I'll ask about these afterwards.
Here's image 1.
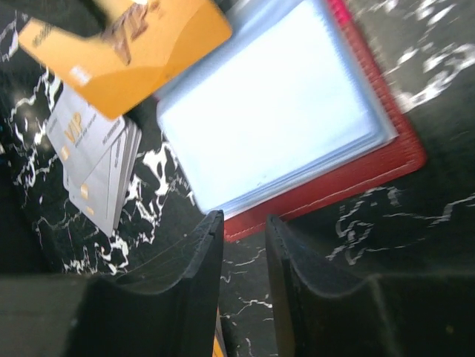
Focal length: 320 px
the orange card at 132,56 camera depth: 0.14 meters
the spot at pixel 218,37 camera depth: 0.13 meters
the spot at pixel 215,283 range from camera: 0.12 meters
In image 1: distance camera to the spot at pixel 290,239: 0.10 meters
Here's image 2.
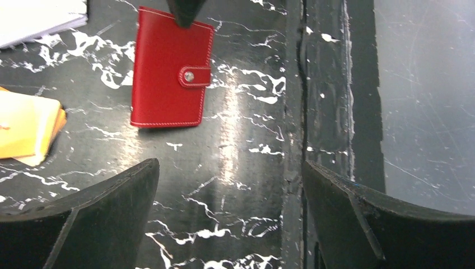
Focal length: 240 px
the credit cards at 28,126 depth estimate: 0.23 meters
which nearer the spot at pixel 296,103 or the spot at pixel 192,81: the spot at pixel 192,81
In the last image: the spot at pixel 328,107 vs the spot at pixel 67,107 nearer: the spot at pixel 67,107
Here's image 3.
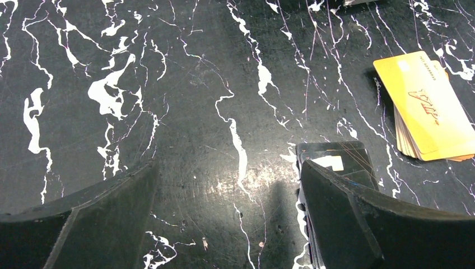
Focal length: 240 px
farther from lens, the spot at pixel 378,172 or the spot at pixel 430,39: the spot at pixel 430,39
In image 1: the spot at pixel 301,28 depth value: 0.12 meters
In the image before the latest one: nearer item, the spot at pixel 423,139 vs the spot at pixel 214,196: the spot at pixel 214,196
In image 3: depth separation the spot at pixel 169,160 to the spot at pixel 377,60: 0.03 meters
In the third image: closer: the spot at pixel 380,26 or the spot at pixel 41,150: the spot at pixel 41,150
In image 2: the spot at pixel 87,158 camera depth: 0.24 meters
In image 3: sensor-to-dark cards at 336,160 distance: 0.18 meters
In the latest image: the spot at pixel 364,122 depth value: 0.20 meters
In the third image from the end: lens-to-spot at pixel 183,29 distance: 0.13 meters
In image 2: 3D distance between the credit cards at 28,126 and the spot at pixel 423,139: 0.50 meters
